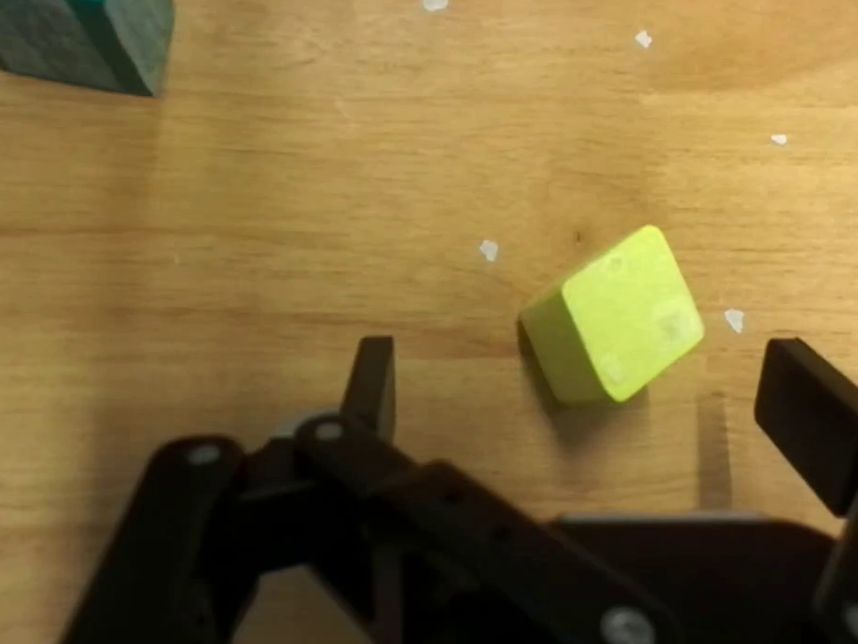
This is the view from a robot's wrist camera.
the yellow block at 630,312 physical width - 4.0 cm
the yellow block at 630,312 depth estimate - 14.6 cm
